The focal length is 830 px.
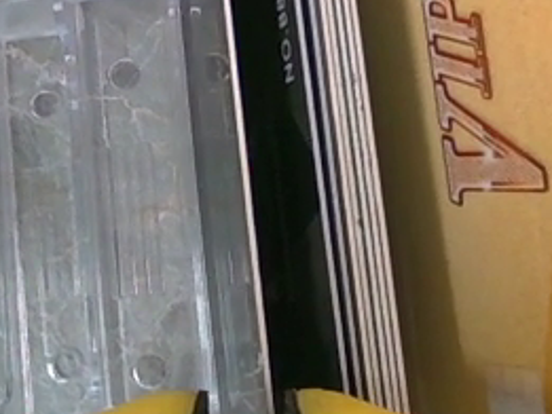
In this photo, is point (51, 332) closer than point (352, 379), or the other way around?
point (352, 379)

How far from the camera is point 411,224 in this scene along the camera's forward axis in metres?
0.10

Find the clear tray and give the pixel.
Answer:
(37,41)

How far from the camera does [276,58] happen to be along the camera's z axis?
10.7cm

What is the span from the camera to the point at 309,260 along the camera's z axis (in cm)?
10.3

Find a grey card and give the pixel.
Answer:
[216, 167]

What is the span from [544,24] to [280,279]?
0.154 feet

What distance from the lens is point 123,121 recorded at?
197mm

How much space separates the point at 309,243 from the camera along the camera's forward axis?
10.2cm

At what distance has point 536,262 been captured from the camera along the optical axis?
9.1cm

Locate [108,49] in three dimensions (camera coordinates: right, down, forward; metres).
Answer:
(-0.041, -0.039, 0.198)

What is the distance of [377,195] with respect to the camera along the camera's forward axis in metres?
0.10

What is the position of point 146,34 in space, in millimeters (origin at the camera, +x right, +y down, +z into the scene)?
(-31, -42, 197)

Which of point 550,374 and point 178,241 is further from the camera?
point 178,241

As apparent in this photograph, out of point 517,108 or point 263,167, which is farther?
point 263,167

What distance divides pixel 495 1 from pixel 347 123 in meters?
0.02

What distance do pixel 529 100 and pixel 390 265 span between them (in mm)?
25

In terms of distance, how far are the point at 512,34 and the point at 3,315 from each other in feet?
0.48

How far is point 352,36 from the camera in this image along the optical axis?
9.8cm
